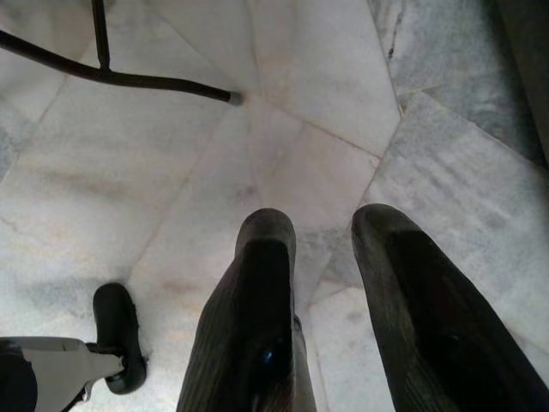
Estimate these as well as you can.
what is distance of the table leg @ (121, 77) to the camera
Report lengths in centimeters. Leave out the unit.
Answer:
54.8
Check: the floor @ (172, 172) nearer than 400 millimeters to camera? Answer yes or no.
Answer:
no
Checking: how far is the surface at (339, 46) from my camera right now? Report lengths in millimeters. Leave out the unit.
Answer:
676
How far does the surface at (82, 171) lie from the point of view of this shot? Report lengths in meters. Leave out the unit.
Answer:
0.663
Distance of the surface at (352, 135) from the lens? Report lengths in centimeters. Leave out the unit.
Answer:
66.2
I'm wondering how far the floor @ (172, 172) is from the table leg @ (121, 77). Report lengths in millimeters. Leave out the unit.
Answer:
186
